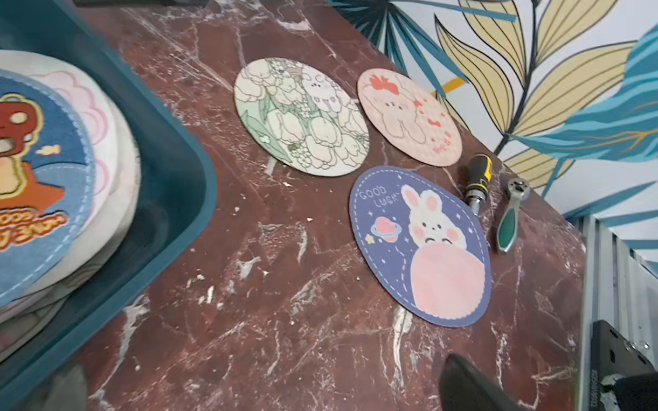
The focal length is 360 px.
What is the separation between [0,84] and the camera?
0.219 meters

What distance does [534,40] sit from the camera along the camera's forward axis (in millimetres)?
583

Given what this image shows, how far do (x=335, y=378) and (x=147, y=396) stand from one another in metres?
0.139

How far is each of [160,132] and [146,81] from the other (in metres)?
0.129

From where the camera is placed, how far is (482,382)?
0.093m

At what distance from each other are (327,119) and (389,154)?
0.093 m

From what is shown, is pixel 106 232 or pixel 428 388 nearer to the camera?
pixel 106 232

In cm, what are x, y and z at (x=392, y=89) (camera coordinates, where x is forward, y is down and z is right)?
(57.5, -17.1, 9.5)

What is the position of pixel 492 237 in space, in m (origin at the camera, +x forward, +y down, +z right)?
(0.508, 0.034, 0.199)

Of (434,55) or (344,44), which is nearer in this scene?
(344,44)

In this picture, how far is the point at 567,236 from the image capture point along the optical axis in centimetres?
60.1

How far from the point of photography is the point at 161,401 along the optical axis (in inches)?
8.93

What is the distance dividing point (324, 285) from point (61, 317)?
0.205m

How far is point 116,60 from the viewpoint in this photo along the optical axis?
0.241 metres

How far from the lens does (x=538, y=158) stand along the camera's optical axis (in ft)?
2.193

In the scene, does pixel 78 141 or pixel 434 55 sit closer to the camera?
pixel 78 141

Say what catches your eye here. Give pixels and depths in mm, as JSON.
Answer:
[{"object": "screwdriver", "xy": [477, 181], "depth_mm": 515}, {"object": "ratchet", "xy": [508, 219], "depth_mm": 516}]

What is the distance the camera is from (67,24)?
0.240 metres
